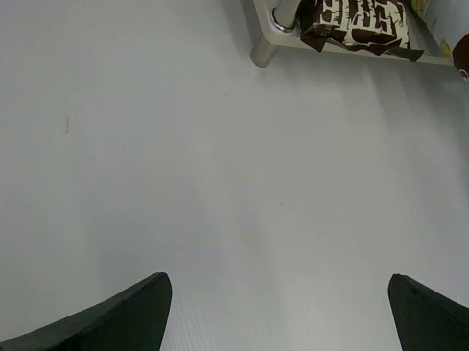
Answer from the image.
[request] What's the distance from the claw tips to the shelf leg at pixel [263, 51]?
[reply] About 36.4 cm.
